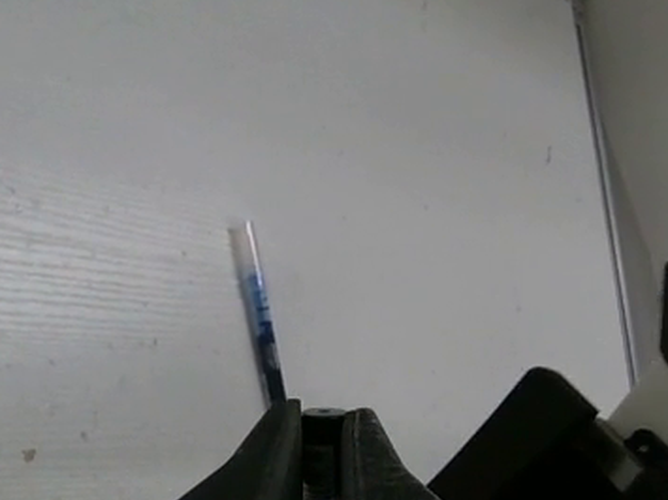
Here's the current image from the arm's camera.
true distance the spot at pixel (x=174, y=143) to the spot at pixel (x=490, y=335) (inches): 11.1
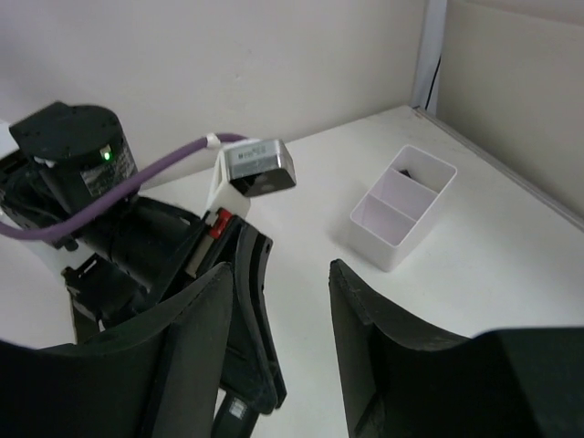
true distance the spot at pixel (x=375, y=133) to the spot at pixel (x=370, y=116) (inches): 2.9
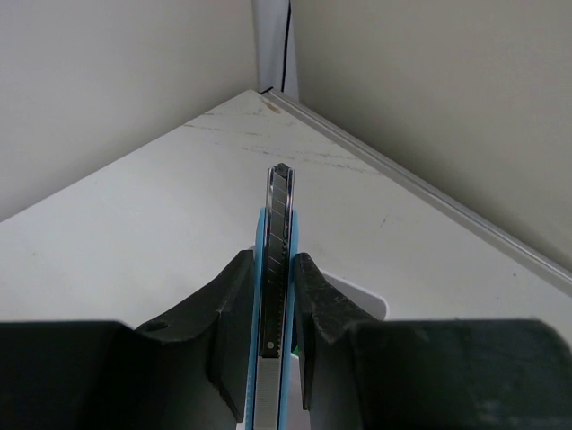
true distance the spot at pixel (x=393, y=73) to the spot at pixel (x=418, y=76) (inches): 1.4
